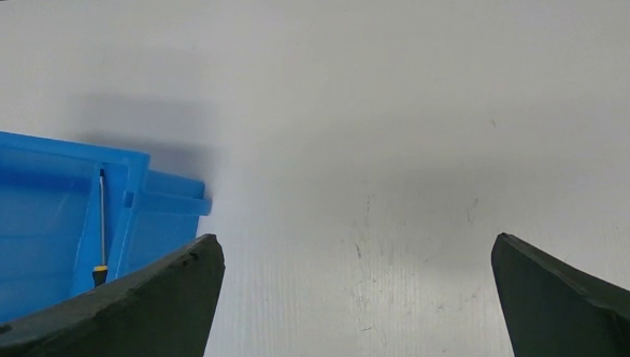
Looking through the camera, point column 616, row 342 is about 73 mm away.
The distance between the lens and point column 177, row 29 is 498 mm.
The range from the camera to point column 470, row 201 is 384 mm.
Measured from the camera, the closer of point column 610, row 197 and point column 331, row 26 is point column 610, row 197.
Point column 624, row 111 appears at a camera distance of 355 mm.
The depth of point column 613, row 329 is 74 mm.
